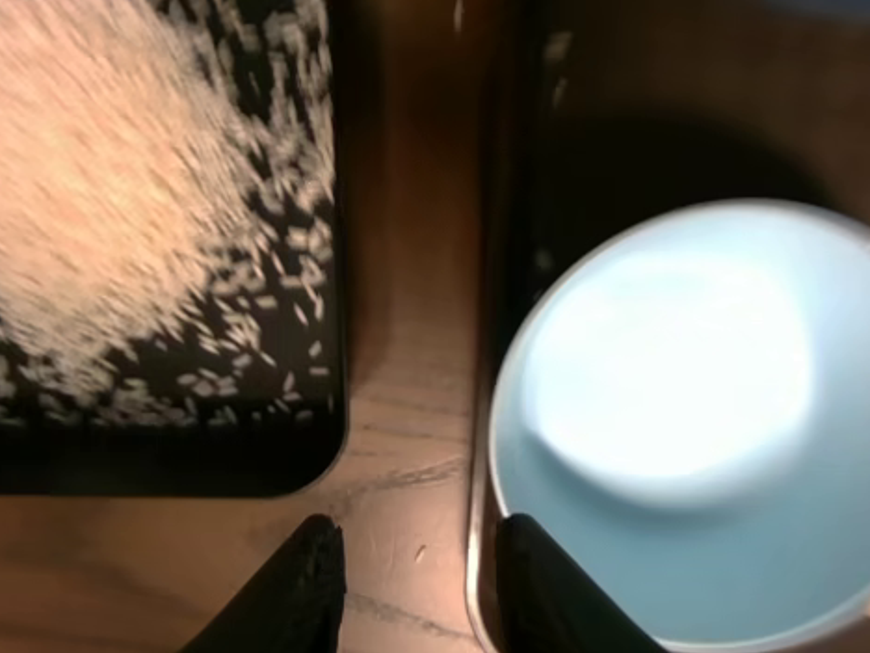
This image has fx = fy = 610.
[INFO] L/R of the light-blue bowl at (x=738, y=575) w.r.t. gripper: Right
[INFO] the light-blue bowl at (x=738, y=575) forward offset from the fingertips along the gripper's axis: 5.4 cm
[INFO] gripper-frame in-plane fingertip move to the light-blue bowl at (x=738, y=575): Right by 9.5 cm, then down by 6.7 cm
